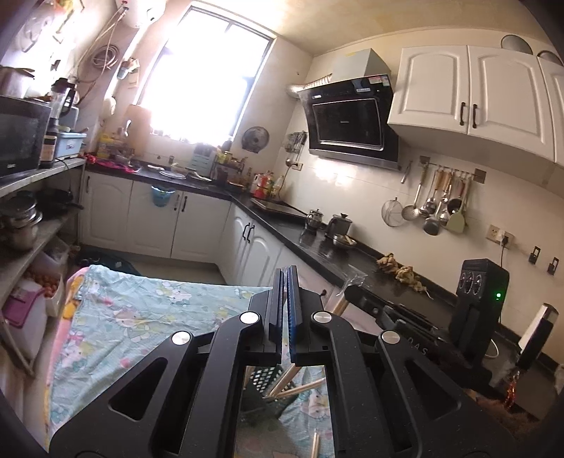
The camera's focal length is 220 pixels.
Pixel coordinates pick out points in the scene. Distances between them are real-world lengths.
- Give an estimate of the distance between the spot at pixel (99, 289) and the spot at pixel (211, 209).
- 127.6 cm
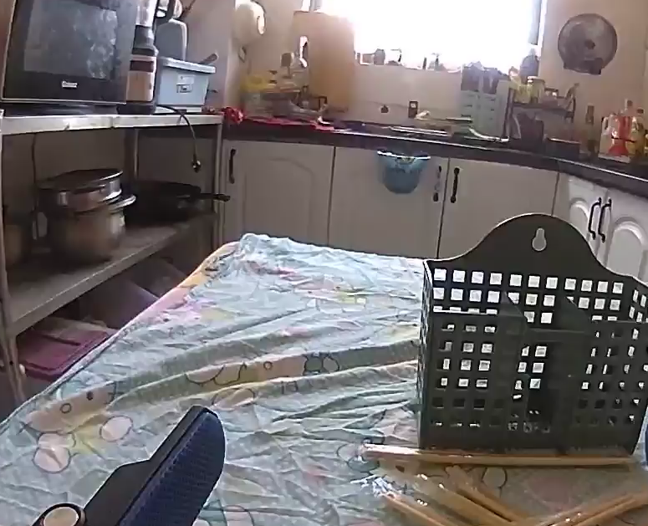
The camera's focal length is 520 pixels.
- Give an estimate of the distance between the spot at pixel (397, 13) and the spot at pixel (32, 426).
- 236.5 cm
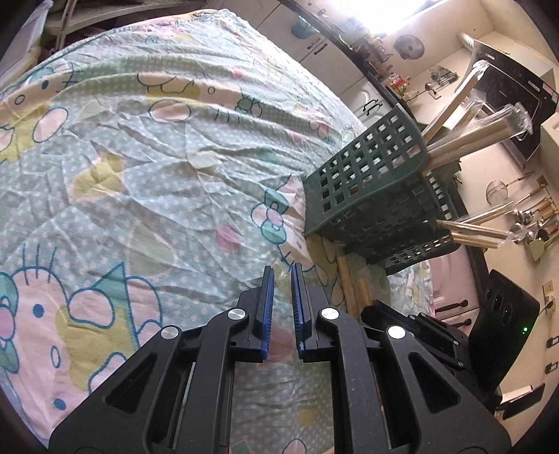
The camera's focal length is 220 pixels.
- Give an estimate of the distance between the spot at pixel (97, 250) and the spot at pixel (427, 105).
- 211.2 cm
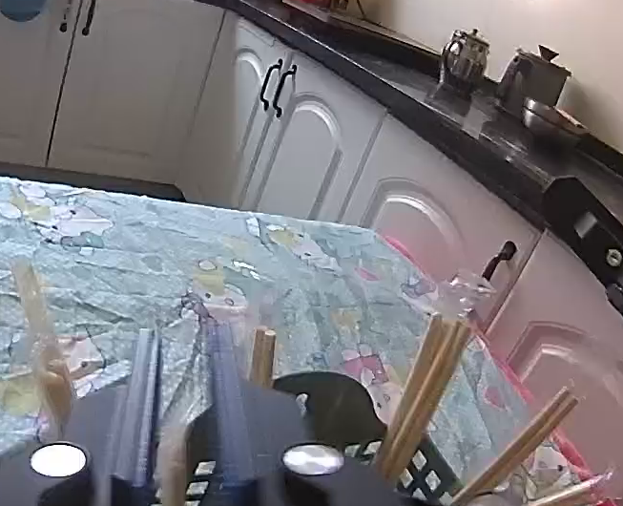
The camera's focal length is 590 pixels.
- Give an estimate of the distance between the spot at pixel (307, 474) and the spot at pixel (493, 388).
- 53.0 cm
